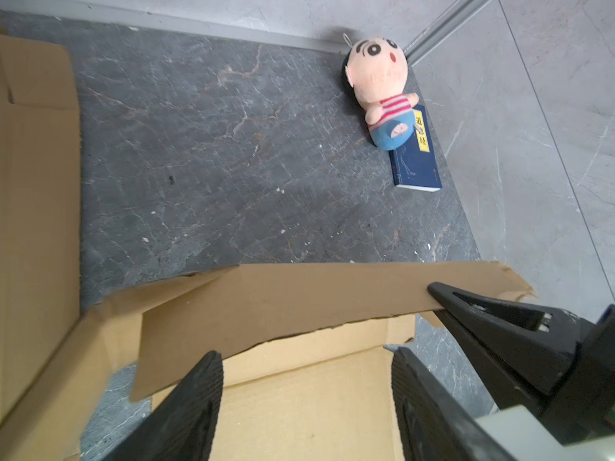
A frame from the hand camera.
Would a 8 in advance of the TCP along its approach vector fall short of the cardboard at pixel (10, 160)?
No
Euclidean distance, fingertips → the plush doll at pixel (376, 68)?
The gap is 16.5 in.
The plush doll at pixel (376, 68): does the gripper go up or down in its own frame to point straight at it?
You'd move up.
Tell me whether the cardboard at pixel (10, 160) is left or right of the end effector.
Left, I think.
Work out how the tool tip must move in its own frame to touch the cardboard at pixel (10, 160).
It's 9.6 in to the left, 1.3 in up and 6.0 in forward.
